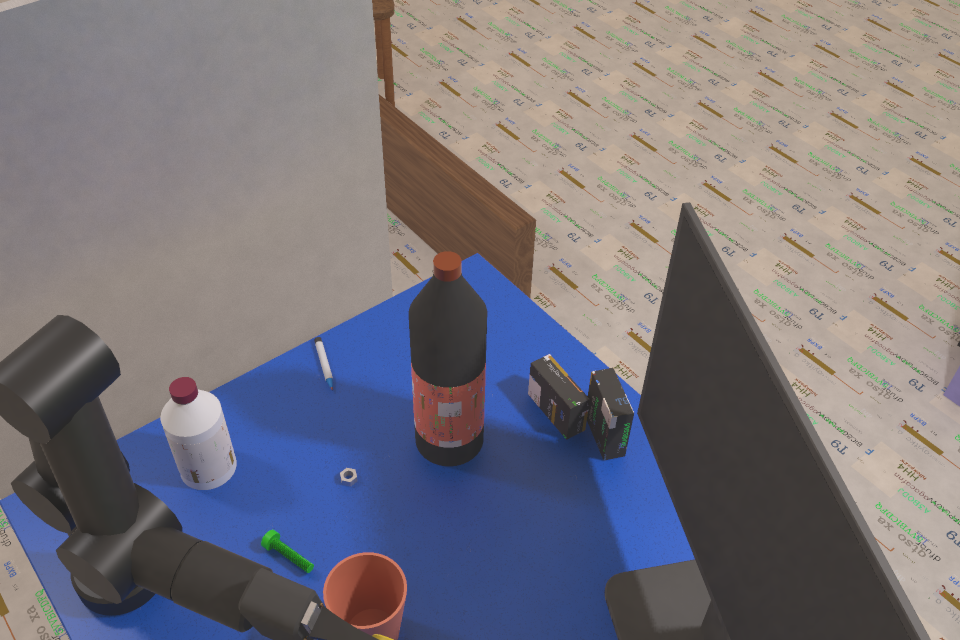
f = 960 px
Along the camera's viewing axis, the box @ (609, 414) is one hundred sixteen centimetres out.
The depth of the bottle @ (448, 365) is one hundred seven centimetres.
Of the bolt @ (285, 550) and point (389, 370), the more remote from the camera is point (389, 370).
Of point (130, 520) and point (679, 617), the one in front from the camera's view is point (130, 520).
Judging by eye, the cup @ (367, 593) is one hundred five centimetres from the camera.
In camera coordinates, point (206, 608) has a depth of eighty-three centimetres.
Measured point to point, the cup @ (367, 593) and point (679, 617) are thirty-five centimetres apart.
